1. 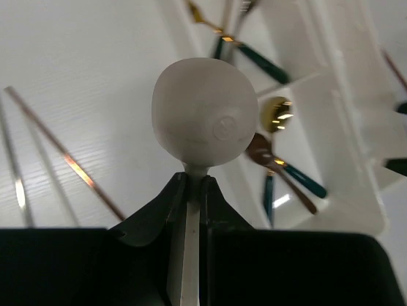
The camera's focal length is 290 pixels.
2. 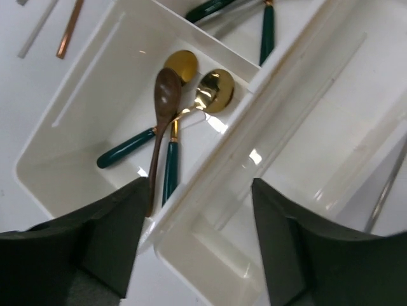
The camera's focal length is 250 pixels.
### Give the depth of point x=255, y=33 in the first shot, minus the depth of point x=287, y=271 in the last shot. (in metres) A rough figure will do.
0.29 metres

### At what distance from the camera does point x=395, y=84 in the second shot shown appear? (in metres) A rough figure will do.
0.22 metres

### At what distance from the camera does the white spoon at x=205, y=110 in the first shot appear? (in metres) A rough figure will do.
0.12 metres

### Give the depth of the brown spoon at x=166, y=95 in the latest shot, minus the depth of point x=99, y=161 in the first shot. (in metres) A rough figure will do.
-0.08 metres

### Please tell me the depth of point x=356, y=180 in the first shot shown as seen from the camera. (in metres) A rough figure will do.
0.35 metres

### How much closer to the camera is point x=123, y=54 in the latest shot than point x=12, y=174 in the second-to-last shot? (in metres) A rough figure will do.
0.07 metres

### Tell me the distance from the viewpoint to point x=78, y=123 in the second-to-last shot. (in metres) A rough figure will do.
0.32 metres

